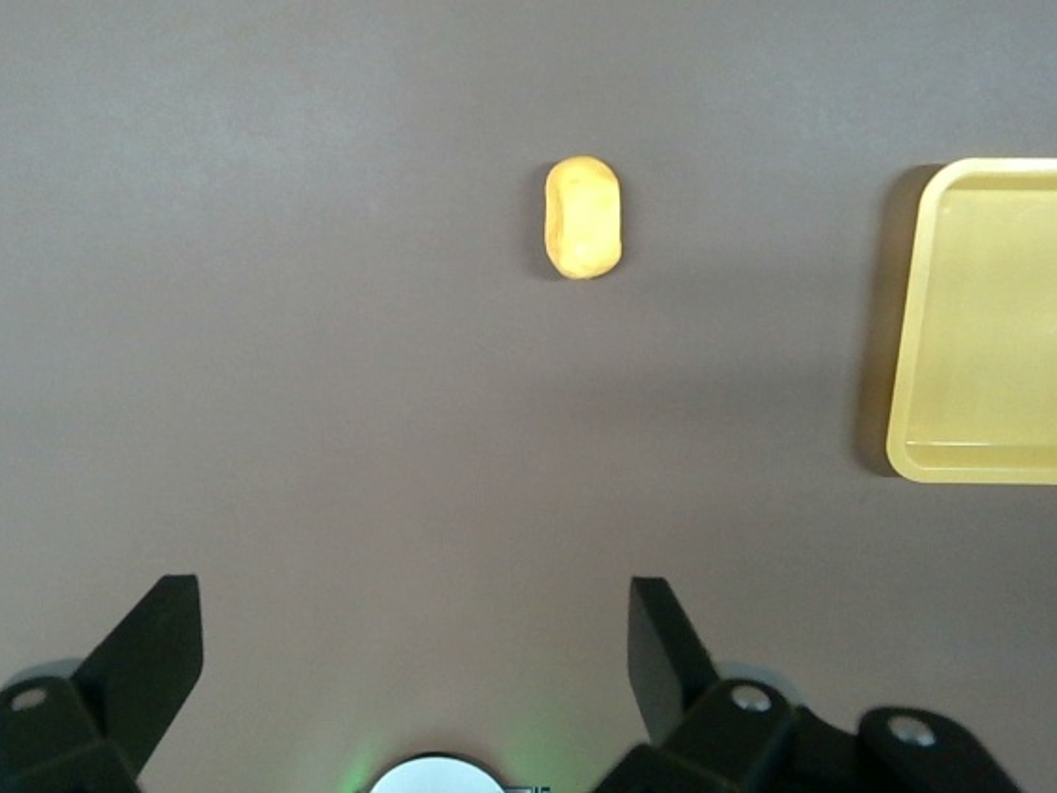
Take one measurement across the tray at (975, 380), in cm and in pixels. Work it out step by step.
Physical span: about 25.3 cm
Opposite edges: (971, 160), (971, 482)
Apparent span = 482 - 160 = 322 px
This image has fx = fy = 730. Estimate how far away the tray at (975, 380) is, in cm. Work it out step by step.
Depth = focal length * physical span / apparent span = 730 * 25.3 / 322 = 57.4 cm
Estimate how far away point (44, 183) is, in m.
0.576
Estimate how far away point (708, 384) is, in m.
0.592
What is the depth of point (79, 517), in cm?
64.0
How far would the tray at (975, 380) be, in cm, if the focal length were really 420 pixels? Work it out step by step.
Depth = focal length * physical span / apparent span = 420 * 25.3 / 322 = 33.0 cm
